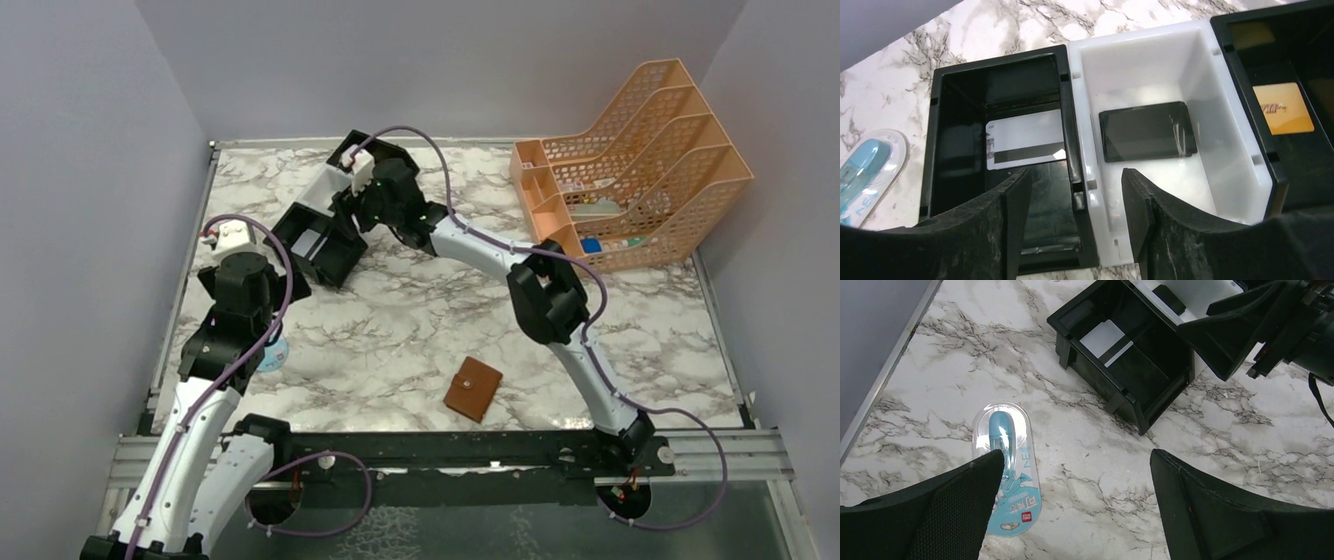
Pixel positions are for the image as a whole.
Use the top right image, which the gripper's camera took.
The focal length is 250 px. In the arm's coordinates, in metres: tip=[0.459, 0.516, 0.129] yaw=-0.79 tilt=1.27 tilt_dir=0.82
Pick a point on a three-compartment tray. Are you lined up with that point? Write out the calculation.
Three-compartment tray: at (1075, 116)
Going straight down, the gripper lands at: (1082, 182)
Gap right in the image ≈ -0.005 m
Gap up in the image ≈ 0.050 m
Image right, in the arm's axes = (cos(yaw), sin(yaw)) = (cos(-0.79), sin(-0.79)) = (0.704, -0.710)
Image up, in the arm's axes = (-sin(yaw), cos(yaw)) = (0.710, 0.704)
Move = gap right · image right + gap up · image up = -0.005 · (0.704, -0.710) + 0.050 · (0.710, 0.704) = (0.032, 0.039) m
New position = tip + move = (0.459, 0.516) + (0.032, 0.039) = (0.491, 0.555) m
Distance to move = √(0.032² + 0.039²) = 0.050 m
Lined up (within 0.02 m)? 0.050 ≥ 0.02, so no
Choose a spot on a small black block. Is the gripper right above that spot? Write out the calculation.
Small black block: at (1147, 131)
Going straight down, the gripper lands at: (1082, 182)
Gap right in the image ≈ 0.058 m
Gap up in the image ≈ 0.067 m
Image right, in the arm's axes = (cos(yaw), sin(yaw)) = (cos(-0.79), sin(-0.79)) = (0.704, -0.710)
Image up, in the arm's axes = (-sin(yaw), cos(yaw)) = (0.710, 0.704)
Move = gap right · image right + gap up · image up = 0.058 · (0.704, -0.710) + 0.067 · (0.710, 0.704) = (0.088, 0.006) m
New position = tip + move = (0.459, 0.516) + (0.088, 0.006) = (0.547, 0.522) m
Distance to move = √(0.088² + 0.006²) = 0.088 m
Lined up (within 0.02 m)? 0.088 ≥ 0.02, so no
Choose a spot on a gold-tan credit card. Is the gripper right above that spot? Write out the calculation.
Gold-tan credit card: at (1282, 108)
Going straight down, the gripper lands at: (1082, 182)
Gap right in the image ≈ 0.195 m
Gap up in the image ≈ 0.086 m
Image right, in the arm's axes = (cos(yaw), sin(yaw)) = (cos(-0.79), sin(-0.79)) = (0.704, -0.710)
Image up, in the arm's axes = (-sin(yaw), cos(yaw)) = (0.710, 0.704)
Move = gap right · image right + gap up · image up = 0.195 · (0.704, -0.710) + 0.086 · (0.710, 0.704) = (0.198, -0.078) m
New position = tip + move = (0.459, 0.516) + (0.198, -0.078) = (0.657, 0.438) m
Distance to move = √(0.198² + (-0.078)²) = 0.213 m
Lined up (within 0.02 m)? 0.213 ≥ 0.02, so no
